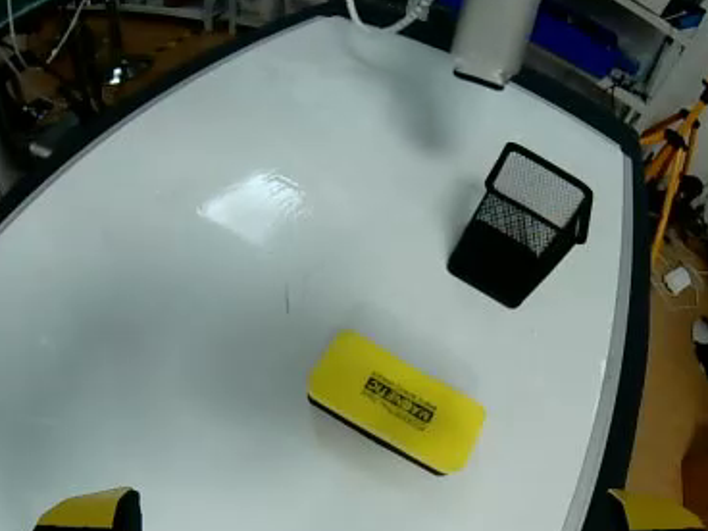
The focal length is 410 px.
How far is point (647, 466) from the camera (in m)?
1.13
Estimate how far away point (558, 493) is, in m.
0.26
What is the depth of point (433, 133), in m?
0.43
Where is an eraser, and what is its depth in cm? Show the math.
Location: (397, 401)
Edge pixels: (319, 359), (474, 449)
Apparent size = sqrt((474 - 319)^2 + (449 - 359)^2) = 179 px
Actual size ≈ 11.1 cm
Depth = focal length * actual size / apparent size = 410 * 11.1 / 179 = 25.4 cm
